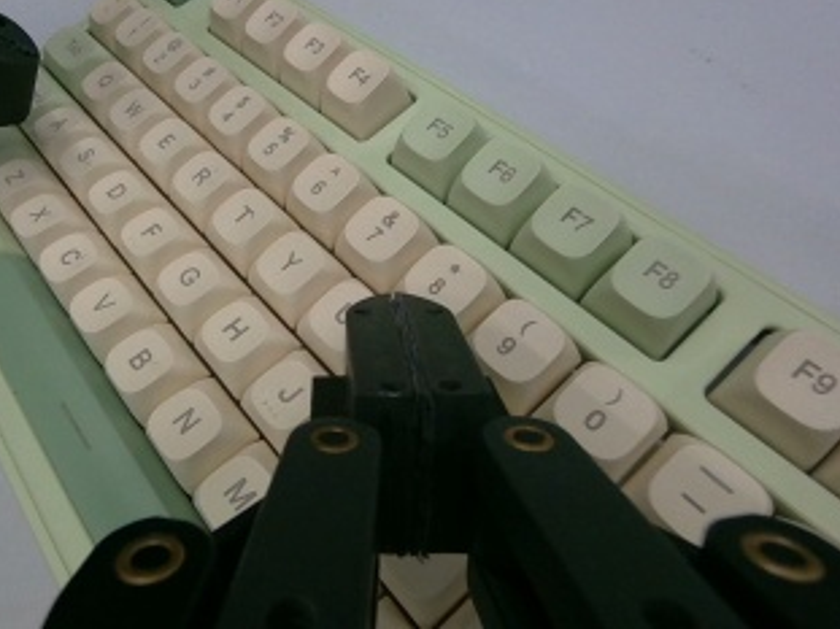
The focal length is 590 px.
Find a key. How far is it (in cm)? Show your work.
Position in the image: (798, 392)
Edges: (761, 438), (832, 343)
Size in the image = sqrt((832 - 761)**2 + (438 - 343)**2) = 119 px
Real size ~ 1.9 cm
Distance from the camera = focal length * real size / size in the image = 590 * 1.9 / 119 = 9.4 cm
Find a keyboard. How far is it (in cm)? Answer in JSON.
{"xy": [244, 176], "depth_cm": 15.1}
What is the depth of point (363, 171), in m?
0.145
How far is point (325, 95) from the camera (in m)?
0.154
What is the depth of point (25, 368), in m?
0.132
